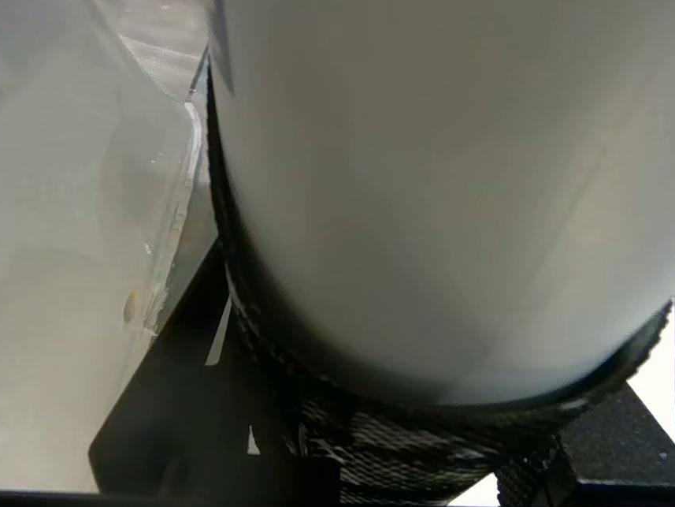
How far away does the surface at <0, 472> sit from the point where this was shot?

The scene depth at the surface at <0, 472> is 24.6 centimetres.

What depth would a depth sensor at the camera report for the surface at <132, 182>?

The estimated depth of the surface at <132, 182> from the camera is 30.5 centimetres.

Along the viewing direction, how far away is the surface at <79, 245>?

The surface at <79, 245> appears at a camera distance of 28.6 centimetres.

